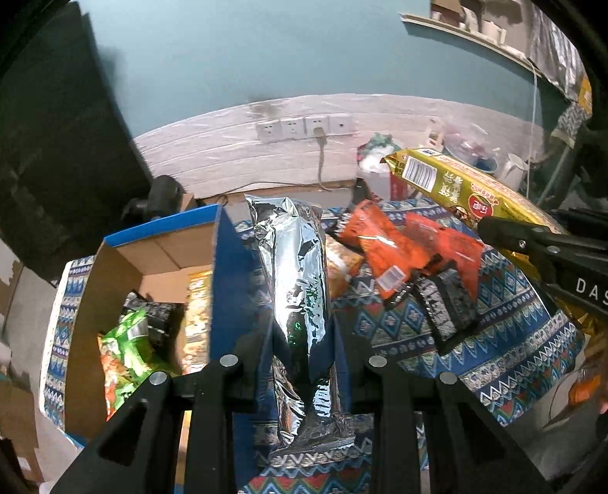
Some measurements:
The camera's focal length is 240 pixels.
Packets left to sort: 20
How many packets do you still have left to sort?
I have 20 packets left to sort.
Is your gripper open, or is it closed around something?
Closed around something
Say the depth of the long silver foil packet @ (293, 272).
It's 11.5 centimeters away.
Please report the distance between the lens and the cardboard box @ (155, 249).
I'd estimate 31.0 centimeters.
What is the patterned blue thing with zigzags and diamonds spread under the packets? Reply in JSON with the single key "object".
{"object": "tablecloth"}
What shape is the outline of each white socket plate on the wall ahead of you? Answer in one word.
Square
